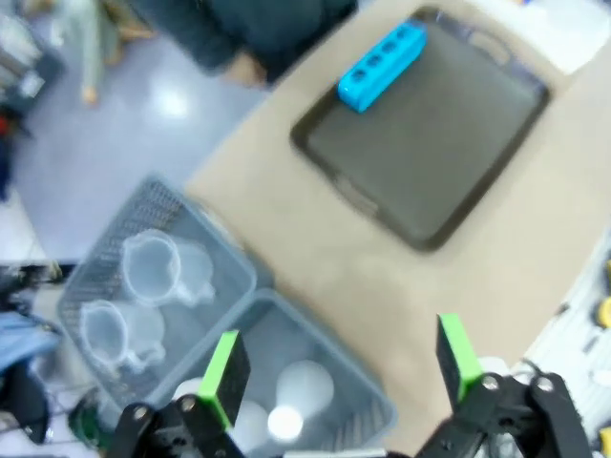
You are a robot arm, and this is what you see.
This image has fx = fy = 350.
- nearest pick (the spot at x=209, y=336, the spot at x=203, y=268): The spot at x=209, y=336
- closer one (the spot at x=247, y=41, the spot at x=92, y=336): The spot at x=92, y=336
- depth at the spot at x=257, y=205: 541mm
